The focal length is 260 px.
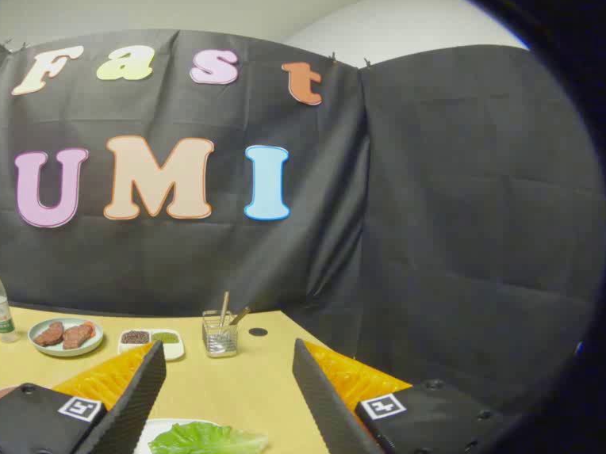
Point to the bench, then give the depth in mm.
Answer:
[238,391], 392 mm

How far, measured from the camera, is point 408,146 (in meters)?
0.874

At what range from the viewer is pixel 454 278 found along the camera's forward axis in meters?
0.699

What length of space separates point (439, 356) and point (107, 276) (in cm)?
113.7

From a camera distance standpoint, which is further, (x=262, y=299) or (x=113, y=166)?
(x=262, y=299)

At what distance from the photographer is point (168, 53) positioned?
0.731m

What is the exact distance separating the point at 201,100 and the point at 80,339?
96.4 cm

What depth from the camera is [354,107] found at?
1.020 m

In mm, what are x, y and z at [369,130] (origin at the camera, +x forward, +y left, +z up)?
(1029, -306, 469)

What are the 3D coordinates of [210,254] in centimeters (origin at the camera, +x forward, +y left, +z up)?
(83.2, 30.9, -10.7)

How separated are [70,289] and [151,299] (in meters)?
0.302

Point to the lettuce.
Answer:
(208, 447)

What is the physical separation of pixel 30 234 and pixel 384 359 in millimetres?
1381

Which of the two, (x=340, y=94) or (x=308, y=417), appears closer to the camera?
(x=308, y=417)

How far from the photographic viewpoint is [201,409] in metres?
0.313

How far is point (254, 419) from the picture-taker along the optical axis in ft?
1.018

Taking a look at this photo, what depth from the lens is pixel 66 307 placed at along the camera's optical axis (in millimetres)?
570

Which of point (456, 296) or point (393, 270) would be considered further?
point (393, 270)

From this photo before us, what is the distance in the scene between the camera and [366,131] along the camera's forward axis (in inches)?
41.47

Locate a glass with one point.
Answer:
(220,334)
